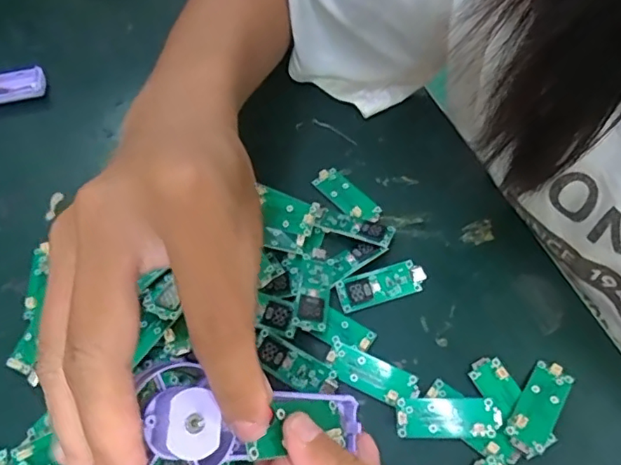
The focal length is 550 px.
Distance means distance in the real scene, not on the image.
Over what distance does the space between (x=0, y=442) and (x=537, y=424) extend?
27.2 centimetres

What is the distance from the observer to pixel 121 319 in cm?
15.7

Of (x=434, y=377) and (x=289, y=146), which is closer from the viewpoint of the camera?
(x=434, y=377)

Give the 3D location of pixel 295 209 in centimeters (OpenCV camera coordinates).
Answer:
(-0.9, -1.4, 33.9)

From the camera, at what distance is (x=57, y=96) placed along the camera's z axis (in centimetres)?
42.1

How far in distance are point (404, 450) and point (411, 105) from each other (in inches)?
9.35

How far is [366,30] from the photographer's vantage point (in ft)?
1.121

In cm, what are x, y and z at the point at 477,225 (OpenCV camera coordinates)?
(10.5, -0.5, 34.5)

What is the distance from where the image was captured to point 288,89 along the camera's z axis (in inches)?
15.98

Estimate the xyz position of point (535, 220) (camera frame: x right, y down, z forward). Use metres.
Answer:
(0.132, -0.007, 0.324)

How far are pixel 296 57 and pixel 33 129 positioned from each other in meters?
0.200

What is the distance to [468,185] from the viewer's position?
0.359 meters

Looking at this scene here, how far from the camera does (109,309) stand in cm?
15.5

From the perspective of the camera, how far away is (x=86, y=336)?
0.500 ft

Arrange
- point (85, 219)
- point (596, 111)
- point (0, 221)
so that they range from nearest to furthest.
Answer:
point (85, 219) → point (596, 111) → point (0, 221)

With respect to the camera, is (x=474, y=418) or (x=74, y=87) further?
(x=74, y=87)

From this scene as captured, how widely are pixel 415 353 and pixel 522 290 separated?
0.075 m

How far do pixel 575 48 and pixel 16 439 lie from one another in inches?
12.57

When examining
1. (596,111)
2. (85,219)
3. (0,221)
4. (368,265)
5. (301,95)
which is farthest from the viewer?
(301,95)

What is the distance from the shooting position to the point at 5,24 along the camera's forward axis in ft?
1.512

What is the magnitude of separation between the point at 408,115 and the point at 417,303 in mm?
147

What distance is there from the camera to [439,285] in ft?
1.063

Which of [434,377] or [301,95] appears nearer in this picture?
[434,377]
